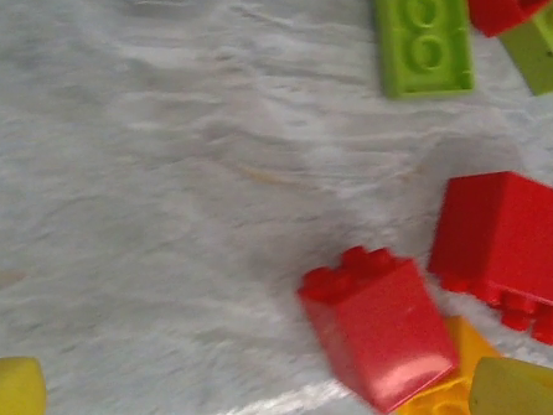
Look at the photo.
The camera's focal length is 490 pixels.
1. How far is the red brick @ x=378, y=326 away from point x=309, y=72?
around 91mm
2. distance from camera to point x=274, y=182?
around 172mm
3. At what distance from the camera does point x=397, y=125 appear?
around 187mm
